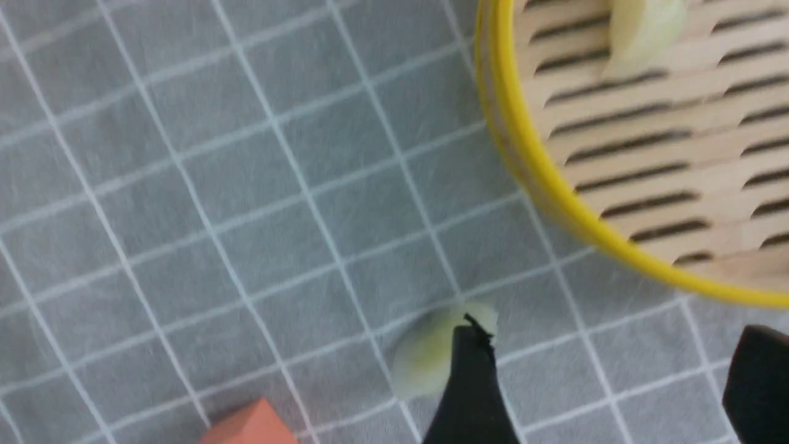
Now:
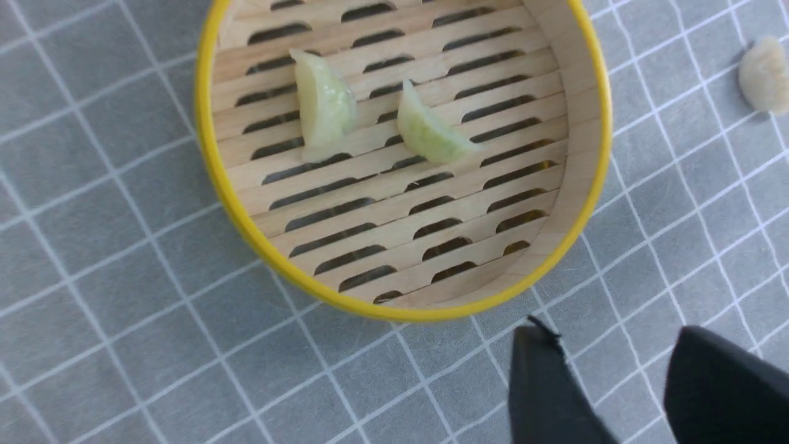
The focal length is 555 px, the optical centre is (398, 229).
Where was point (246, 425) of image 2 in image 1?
hidden
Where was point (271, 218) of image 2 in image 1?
[553, 145]
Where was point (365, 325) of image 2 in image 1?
[641, 287]
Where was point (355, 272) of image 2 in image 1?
[654, 221]
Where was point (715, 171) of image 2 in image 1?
out of view
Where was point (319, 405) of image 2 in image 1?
[568, 370]
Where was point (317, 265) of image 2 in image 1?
[604, 207]
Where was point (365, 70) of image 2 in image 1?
out of view
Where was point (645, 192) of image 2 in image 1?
out of view
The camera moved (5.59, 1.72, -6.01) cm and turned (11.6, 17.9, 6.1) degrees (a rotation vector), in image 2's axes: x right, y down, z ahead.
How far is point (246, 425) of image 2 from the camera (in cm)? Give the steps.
In image 1: hidden, so can't triangulate
Depth ≈ 32.8 cm
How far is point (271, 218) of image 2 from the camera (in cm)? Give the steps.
In image 1: (553, 145)
Lens distortion: small
With the camera's turn undone = (553, 145) rotated by (-11.6, -17.9, -6.1) degrees = (371, 253)
Disparity in x = 371 - 271 = 100 px
Pixels from centre = 371 - 398 = -27 px
Depth = (focal length * move right - pixels from centre * move ahead) / disparity = (555 * 5.59 - (-27) * (-6.01)) / 100 = (3102.45 - 162.27) / 100 = 2940.18 / 100 = 29.4 cm
